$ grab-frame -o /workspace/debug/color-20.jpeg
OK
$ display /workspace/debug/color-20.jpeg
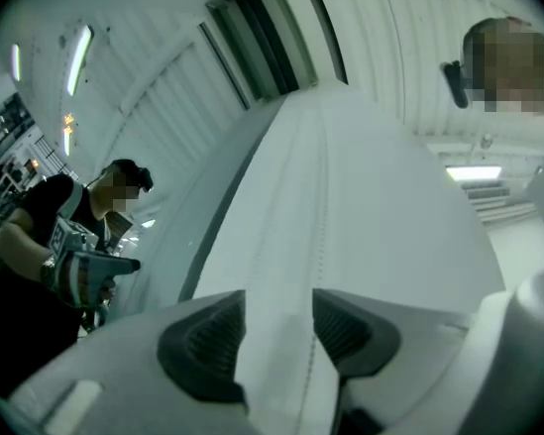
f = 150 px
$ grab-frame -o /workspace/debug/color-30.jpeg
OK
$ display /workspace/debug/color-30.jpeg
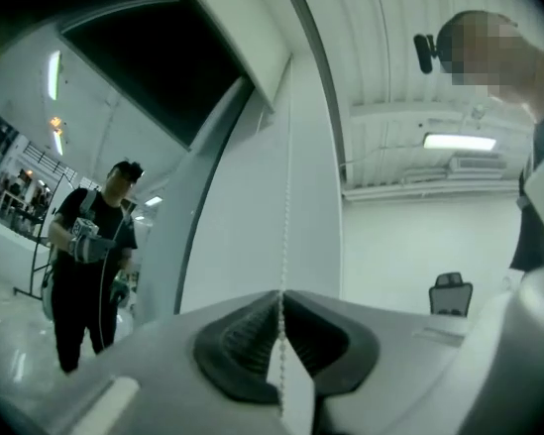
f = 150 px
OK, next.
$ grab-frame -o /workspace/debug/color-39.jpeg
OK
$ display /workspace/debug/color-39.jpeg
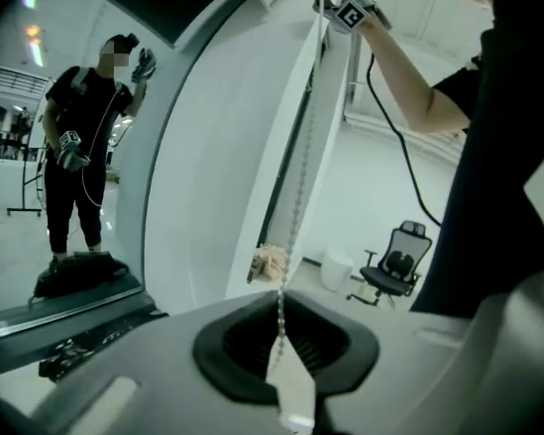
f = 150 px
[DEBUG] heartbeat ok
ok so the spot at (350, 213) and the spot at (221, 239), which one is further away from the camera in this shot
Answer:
Probably the spot at (350, 213).
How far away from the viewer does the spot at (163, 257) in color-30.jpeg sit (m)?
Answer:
Roughly 0.41 m from the viewpoint.
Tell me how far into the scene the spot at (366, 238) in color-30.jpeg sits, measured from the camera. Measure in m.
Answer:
The depth is 2.16 m.
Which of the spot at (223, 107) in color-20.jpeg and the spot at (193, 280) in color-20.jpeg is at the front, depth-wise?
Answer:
The spot at (193, 280) in color-20.jpeg is closest.
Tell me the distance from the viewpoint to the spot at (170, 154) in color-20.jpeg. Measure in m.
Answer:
1.90 m from the camera.
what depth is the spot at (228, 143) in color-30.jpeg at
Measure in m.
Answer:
Around 0.49 m.
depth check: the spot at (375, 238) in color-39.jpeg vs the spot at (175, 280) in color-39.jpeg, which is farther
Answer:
The spot at (375, 238) in color-39.jpeg is the more distant one.
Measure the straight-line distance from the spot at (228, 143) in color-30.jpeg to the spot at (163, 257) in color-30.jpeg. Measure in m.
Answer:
Best guess: 0.45 m.
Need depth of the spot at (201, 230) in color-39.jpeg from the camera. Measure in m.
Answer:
About 0.30 m from the camera.
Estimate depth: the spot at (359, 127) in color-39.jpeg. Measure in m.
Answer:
That's 2.00 m.
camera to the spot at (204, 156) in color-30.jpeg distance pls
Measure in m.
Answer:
Roughly 0.54 m from the viewpoint.
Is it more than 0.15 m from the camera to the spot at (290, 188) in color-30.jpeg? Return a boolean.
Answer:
true
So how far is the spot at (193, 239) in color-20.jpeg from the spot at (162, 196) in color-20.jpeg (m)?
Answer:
The distance is about 3.27 m.
